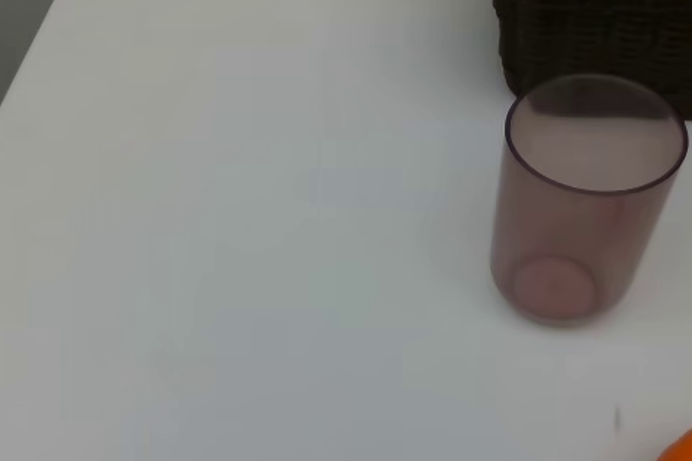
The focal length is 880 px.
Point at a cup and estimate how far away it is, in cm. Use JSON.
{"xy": [596, 147], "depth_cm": 36.5}
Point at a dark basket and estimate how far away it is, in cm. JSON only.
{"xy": [675, 22], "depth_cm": 38.4}
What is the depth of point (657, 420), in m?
0.36
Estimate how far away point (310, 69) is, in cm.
49.7
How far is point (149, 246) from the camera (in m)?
0.43
